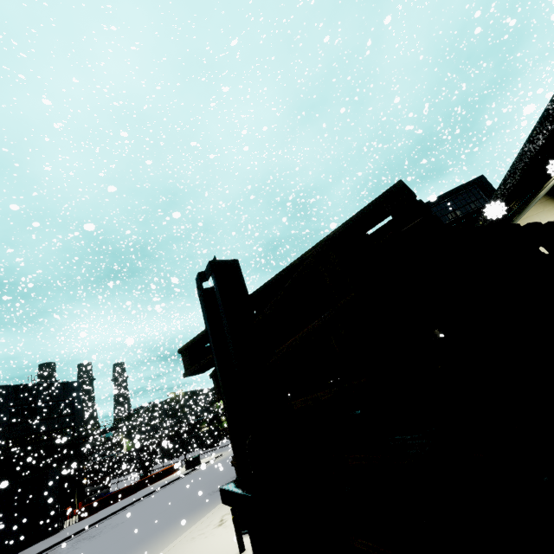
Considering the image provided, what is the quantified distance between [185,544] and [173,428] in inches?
3016

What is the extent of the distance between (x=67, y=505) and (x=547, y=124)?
4781cm

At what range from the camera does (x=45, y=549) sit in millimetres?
19172

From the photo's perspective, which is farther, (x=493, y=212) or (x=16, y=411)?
(x=16, y=411)

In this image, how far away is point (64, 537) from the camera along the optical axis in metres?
20.3

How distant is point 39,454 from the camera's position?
3108 centimetres

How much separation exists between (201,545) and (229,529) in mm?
1125

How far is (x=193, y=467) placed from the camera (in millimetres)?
34281

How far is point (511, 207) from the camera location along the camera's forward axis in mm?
4848

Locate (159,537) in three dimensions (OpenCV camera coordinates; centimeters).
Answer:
(-582, 1294, 1373)

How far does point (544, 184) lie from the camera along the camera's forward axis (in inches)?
256

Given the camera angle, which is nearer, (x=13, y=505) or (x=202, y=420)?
(x=13, y=505)

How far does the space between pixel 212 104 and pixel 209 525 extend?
16405mm

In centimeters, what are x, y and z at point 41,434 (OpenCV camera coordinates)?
(-2723, 1820, 3209)

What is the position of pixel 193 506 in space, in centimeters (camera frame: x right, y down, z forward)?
(-521, 1434, 1728)

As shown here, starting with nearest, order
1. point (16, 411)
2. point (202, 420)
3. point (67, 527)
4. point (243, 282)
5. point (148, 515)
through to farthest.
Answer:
point (243, 282) → point (148, 515) → point (67, 527) → point (16, 411) → point (202, 420)

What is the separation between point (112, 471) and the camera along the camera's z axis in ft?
249

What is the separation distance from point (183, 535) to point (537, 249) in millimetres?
16262

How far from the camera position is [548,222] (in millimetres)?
1719

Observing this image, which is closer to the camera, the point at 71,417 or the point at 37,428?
the point at 37,428

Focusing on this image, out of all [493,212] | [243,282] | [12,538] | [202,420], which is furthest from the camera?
[202,420]

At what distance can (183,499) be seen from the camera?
66.4 ft

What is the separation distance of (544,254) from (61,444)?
46500 mm
